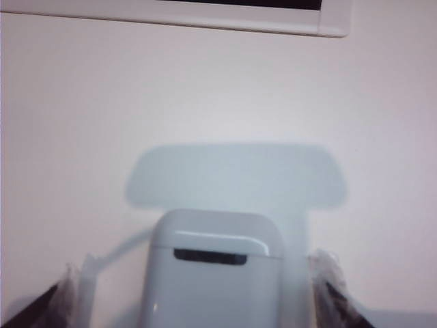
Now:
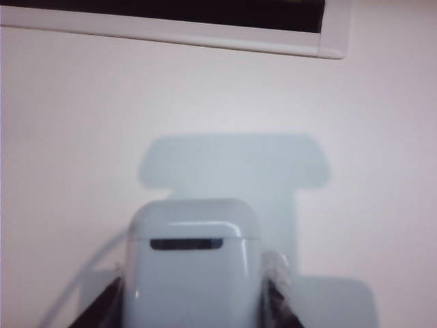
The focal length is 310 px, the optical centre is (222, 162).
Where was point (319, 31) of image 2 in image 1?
[319, 8]
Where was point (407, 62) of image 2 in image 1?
[413, 39]
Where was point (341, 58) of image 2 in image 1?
[343, 36]
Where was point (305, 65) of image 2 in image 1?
[305, 43]
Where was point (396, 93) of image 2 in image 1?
[402, 71]
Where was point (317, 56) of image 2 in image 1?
[318, 34]
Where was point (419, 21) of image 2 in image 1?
out of view
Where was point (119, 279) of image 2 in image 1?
on the gripper
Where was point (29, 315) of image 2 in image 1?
out of view
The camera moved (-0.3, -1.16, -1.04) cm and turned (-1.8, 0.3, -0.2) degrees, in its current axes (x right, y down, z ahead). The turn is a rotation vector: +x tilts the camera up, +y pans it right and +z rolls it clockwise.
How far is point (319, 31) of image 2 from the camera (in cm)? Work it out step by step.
In image 1: (319, 8)
Lens distortion: small
With the camera's turn undone = (319, 8) rotated by (1.8, -0.3, 0.2) degrees = (319, -4)
Parallax in y = -4 - 31 = -35 px
Pixels from centre = -4 - 162 = -166 px
Depth = (focal length × move down - pixels from centre × move ahead) / parallax = (310 × (-1.16) - (-166) × (-1.04)) / (-35) = (-359.6 - 172.64) / (-35) = -532.24 / (-35) = 15.2 cm
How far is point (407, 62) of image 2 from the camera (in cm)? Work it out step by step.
In image 1: (413, 39)
Lens distortion: small
With the camera's turn undone = (413, 39) rotated by (1.8, -0.3, 0.2) degrees = (414, 29)
Parallax in y = 29 - 62 = -33 px
Pixels from centre = 29 - 162 = -133 px
Depth = (focal length × move down - pixels from centre × move ahead) / parallax = (310 × (-1.16) - (-133) × (-1.04)) / (-33) = (-359.6 - 138.32) / (-33) = -497.92 / (-33) = 15.1 cm
